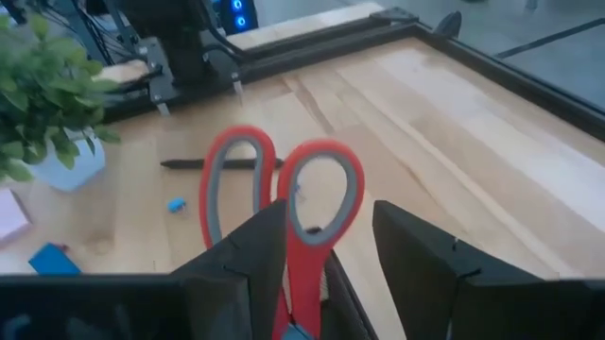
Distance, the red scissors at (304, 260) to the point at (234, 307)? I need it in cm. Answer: 8.2 cm
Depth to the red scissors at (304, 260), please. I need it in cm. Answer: 13.5 cm
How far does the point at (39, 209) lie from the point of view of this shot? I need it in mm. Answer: 319 mm
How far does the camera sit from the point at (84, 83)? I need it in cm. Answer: 28.8 cm
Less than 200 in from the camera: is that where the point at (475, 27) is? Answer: yes
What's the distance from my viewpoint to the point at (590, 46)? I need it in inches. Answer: 80.8 in
